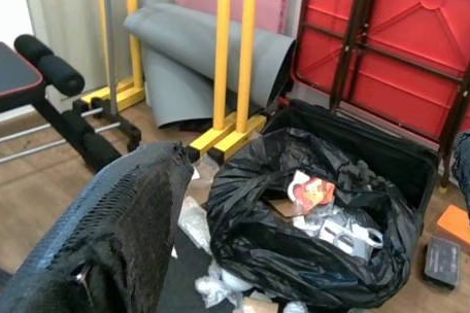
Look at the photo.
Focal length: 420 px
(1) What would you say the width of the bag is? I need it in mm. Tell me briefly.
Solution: Approximately 504 millimetres.
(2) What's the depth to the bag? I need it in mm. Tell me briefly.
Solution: 1043 millimetres from the camera.
